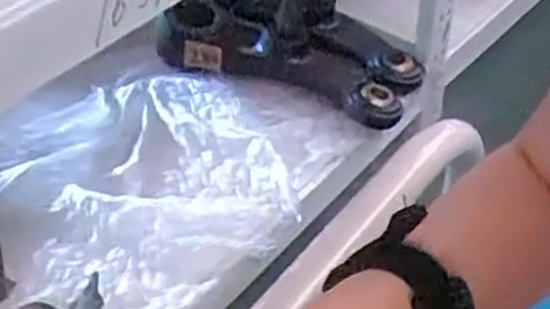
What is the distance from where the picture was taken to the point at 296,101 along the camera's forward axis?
3.080ft

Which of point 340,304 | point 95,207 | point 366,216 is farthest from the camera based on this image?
point 95,207

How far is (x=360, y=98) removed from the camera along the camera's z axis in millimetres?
872

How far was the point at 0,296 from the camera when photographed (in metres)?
0.744

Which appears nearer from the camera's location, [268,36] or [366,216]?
[366,216]

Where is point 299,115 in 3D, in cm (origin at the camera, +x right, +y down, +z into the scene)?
(2.8, -4.5, 92.1)

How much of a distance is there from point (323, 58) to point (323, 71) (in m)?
0.016

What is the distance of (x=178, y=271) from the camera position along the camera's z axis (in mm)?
758

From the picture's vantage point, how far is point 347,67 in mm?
971

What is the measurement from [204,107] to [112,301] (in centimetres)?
27.6

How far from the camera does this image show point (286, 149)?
85.2cm

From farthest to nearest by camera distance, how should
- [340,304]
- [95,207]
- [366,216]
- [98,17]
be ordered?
[95,207] → [366,216] → [98,17] → [340,304]

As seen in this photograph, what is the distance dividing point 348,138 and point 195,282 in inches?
9.27

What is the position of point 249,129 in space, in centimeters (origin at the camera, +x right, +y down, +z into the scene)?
(-2.8, -2.8, 89.1)

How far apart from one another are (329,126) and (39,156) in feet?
1.024

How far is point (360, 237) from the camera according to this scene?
57.0cm

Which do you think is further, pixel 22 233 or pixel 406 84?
pixel 406 84

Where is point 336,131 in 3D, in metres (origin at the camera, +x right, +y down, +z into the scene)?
(0.068, -0.025, 0.876)

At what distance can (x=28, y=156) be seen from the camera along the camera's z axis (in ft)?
2.815

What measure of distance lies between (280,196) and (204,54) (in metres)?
0.222

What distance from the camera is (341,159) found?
0.862m

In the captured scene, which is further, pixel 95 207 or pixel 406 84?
pixel 406 84

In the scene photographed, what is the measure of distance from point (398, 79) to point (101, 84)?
1.126 ft
